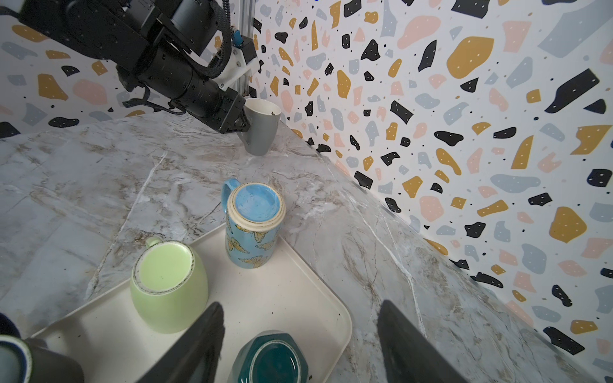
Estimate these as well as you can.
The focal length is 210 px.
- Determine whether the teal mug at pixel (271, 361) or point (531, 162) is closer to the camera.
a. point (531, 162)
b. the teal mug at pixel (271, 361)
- b.
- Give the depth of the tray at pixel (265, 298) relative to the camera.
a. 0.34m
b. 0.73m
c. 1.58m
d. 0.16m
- a.
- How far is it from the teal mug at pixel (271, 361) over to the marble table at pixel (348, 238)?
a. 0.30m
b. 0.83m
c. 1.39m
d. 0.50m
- a.
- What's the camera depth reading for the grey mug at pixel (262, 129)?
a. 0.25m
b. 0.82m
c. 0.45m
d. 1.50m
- c.
